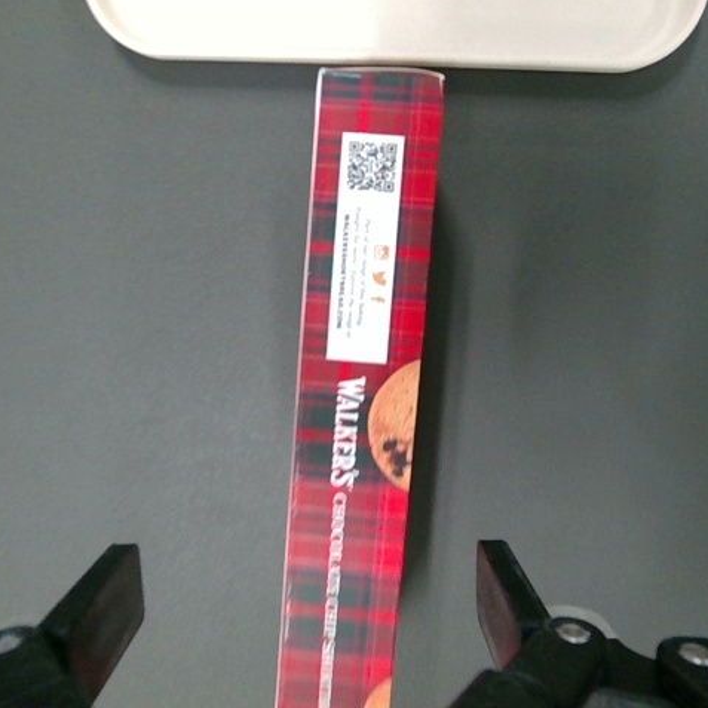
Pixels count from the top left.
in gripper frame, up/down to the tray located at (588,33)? 176 millimeters up
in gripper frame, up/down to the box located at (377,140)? 117 millimeters up
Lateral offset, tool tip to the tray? 116 millimeters to the right
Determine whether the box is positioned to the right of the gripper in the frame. yep
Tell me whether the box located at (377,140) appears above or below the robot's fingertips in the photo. above
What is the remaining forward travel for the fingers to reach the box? approx. 36 millimeters
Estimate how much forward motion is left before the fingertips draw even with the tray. approx. 112 millimeters
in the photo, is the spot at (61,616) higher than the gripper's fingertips nope
